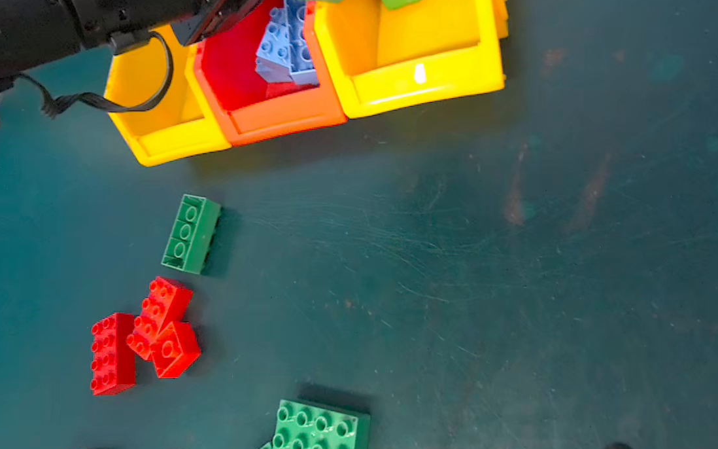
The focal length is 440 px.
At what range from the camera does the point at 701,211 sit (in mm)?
237

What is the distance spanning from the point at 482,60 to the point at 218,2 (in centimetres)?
16.1

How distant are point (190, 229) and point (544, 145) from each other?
0.995 ft

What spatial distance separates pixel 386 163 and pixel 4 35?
0.235 metres

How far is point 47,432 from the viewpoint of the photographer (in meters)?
0.458

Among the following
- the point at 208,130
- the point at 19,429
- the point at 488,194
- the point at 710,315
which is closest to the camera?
the point at 710,315

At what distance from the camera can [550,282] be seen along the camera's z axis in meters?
0.265

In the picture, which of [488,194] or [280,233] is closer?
[488,194]

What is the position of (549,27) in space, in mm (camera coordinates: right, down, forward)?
(137, -132, 310)

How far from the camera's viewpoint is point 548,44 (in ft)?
1.007

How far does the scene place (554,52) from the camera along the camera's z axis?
0.996 ft

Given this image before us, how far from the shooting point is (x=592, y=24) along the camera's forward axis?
0.296 m

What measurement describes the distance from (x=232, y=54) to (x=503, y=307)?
305 mm

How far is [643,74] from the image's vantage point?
271 mm

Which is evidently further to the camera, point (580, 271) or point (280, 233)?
point (280, 233)

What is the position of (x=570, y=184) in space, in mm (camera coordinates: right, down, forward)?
(135, -24, 275)

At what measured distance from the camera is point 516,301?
0.272 metres

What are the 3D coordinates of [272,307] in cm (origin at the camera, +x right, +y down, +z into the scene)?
(-7.0, 6.3, 36.3)

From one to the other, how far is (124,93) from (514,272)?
15.28 inches

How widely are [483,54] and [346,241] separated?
15.9cm

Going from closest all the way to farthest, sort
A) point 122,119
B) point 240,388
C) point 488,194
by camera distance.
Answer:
1. point 488,194
2. point 240,388
3. point 122,119

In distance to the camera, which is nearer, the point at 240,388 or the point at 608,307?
the point at 608,307

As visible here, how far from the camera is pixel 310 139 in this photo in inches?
15.46
